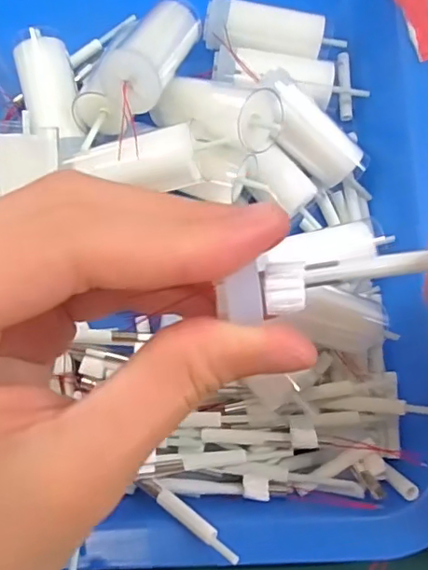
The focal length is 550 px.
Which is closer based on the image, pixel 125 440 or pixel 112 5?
pixel 125 440

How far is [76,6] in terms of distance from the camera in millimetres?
247

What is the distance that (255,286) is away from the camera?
114 mm

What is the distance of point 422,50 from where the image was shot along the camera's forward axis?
0.705ft

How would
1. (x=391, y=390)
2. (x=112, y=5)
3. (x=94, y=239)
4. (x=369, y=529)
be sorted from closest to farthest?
(x=94, y=239), (x=369, y=529), (x=391, y=390), (x=112, y=5)

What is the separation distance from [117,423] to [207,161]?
0.117 meters

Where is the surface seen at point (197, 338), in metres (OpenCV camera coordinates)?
(-0.003, 0.011, 0.112)

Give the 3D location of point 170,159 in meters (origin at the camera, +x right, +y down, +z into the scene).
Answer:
(-0.014, -0.041, 0.183)

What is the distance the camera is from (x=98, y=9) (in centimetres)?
25.1

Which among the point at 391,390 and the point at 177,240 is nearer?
the point at 177,240

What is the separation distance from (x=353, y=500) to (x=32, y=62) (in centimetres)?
19.5

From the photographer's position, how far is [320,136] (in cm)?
20.8

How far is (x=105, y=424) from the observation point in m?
0.109

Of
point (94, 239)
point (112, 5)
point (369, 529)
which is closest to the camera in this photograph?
point (94, 239)

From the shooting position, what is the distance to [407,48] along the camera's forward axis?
216 mm

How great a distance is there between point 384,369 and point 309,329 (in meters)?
0.039

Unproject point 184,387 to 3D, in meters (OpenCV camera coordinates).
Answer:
(-0.006, 0.021, 0.112)

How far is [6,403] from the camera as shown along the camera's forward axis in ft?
0.341

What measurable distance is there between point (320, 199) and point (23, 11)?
0.149 m

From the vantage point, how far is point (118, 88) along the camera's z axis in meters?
0.185

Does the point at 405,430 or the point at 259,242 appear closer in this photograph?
the point at 259,242

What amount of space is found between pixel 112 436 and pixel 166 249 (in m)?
0.039
